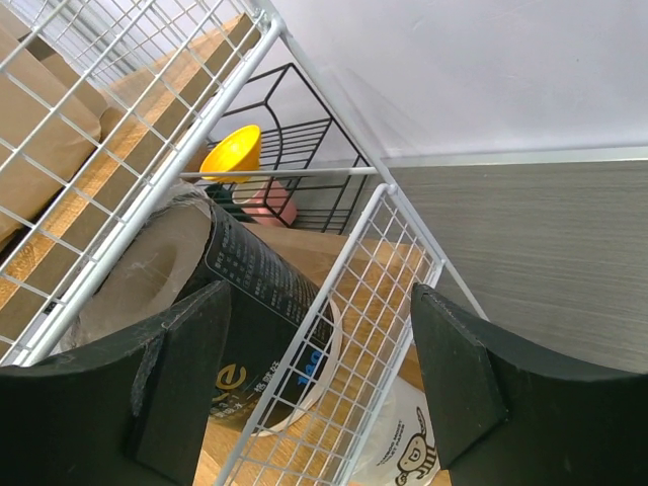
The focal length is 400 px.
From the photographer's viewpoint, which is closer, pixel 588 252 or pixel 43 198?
pixel 43 198

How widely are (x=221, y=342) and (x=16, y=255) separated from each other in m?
0.066

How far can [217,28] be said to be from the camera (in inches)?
5.48

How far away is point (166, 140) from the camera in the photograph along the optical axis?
116 mm

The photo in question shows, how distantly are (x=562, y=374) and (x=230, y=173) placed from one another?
2.018 ft

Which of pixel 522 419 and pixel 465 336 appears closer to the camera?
pixel 522 419

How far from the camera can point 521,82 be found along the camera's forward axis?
0.477 meters

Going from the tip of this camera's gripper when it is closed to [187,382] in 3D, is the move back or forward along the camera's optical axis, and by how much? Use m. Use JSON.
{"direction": "back", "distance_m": 0.045}

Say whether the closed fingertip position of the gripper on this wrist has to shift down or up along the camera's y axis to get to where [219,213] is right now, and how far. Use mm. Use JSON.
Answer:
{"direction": "up", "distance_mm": 32}

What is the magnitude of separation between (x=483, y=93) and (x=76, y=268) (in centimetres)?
53.7

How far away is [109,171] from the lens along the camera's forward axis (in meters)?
0.113

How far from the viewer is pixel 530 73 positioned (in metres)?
0.462

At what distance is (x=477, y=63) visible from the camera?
1.588 ft

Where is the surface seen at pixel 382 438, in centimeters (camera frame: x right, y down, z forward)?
(4.6, 15.9, 31.8)

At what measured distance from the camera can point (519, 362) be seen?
71mm

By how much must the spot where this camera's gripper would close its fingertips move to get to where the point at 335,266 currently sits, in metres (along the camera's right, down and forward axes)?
(0.007, -0.007, 0.024)

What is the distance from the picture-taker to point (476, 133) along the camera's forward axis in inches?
22.87

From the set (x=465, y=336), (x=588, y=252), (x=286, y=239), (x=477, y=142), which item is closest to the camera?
(x=465, y=336)

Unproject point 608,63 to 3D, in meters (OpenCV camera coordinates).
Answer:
(0.296, -0.188, 0.411)

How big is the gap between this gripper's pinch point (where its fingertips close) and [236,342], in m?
0.055

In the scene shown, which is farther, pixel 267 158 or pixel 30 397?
pixel 267 158

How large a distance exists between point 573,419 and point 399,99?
599 mm

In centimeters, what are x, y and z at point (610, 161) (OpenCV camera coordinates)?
(34.0, -9.7, 46.8)

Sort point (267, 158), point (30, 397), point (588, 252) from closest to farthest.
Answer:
point (30, 397) → point (588, 252) → point (267, 158)

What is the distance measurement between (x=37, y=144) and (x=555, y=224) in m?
0.498

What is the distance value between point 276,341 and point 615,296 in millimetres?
366

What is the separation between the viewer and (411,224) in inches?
8.29
